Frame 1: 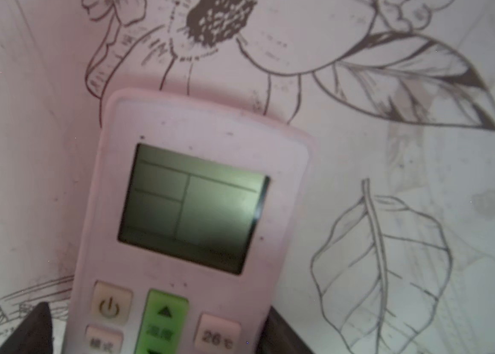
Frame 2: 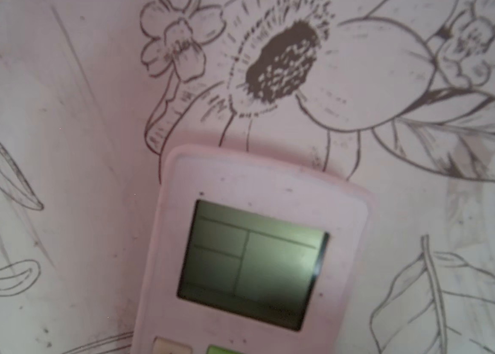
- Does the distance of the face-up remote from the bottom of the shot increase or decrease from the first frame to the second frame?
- Decrease.
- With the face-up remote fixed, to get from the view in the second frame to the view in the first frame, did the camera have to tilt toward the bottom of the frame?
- Yes.
